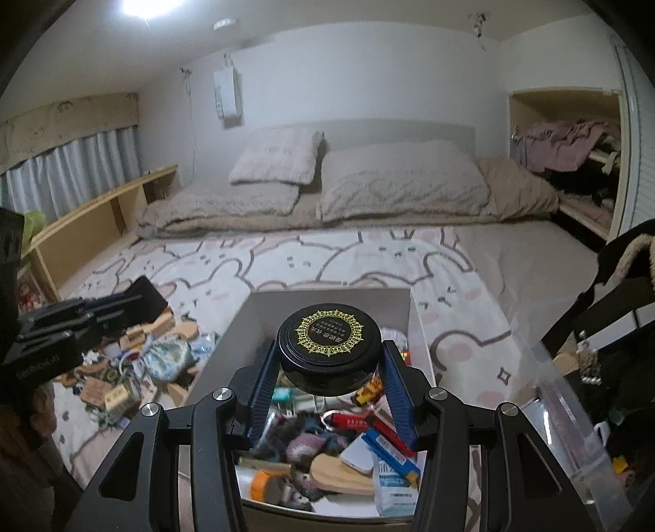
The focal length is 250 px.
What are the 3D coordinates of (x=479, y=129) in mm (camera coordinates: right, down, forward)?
(790, -805, 982)

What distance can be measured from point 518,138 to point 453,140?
0.39 m

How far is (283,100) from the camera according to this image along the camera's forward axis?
1.03m

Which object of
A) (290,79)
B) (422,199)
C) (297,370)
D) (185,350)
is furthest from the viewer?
(290,79)

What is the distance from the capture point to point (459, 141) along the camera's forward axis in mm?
1044

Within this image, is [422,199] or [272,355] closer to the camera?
[272,355]

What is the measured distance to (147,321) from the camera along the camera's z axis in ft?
0.46

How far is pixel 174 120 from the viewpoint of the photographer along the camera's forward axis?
1.08 meters

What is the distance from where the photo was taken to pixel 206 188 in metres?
1.01

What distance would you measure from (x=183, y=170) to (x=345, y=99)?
1.04 metres

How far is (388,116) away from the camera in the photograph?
1.04 m

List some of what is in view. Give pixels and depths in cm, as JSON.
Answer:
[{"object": "gold-patterned lid", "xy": [329, 348], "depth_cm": 10.4}]

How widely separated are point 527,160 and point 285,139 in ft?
3.88

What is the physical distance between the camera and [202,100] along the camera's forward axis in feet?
3.36

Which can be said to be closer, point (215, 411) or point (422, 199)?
point (215, 411)

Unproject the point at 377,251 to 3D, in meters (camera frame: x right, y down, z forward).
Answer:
(0.137, -0.086, 0.712)

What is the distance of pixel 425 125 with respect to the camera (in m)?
1.03

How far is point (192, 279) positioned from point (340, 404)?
23.76 inches
